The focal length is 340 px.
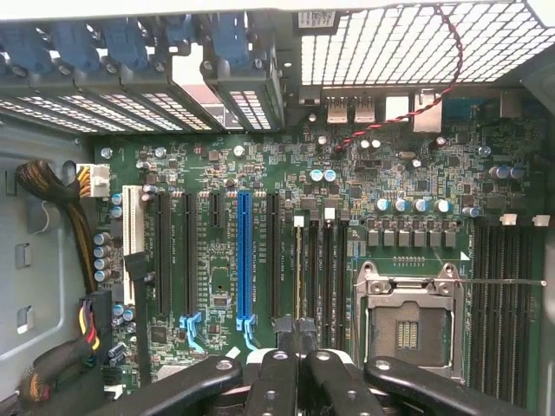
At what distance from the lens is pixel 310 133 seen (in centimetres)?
24.2

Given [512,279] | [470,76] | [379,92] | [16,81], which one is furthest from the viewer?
[512,279]

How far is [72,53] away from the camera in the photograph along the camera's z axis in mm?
129

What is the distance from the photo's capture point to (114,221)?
0.821 feet

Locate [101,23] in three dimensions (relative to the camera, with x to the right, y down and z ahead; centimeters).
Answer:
(-6.2, -6.6, 11.9)

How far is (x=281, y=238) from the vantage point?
0.807 feet

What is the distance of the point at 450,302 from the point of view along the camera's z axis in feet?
0.764

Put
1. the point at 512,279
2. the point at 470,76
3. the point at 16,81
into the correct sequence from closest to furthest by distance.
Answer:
the point at 16,81
the point at 470,76
the point at 512,279

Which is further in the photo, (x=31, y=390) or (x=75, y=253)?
(x=75, y=253)

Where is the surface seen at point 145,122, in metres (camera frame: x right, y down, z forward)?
(-0.083, -0.057, 0.214)

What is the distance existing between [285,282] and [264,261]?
2.2 cm

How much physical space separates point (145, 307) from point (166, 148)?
0.381 ft

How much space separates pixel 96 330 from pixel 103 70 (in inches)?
7.07

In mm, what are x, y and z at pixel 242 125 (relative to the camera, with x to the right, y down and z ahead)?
(-22, -57, 223)

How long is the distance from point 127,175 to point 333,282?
171 millimetres

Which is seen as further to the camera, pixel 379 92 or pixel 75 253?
pixel 75 253

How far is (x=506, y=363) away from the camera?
23.5cm

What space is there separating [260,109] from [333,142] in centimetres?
7.6

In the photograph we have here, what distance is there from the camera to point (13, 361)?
193 mm

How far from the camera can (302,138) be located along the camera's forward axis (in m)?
0.243

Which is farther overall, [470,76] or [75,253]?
[75,253]

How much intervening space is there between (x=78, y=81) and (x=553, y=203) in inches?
11.39

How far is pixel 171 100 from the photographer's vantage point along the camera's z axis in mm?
164
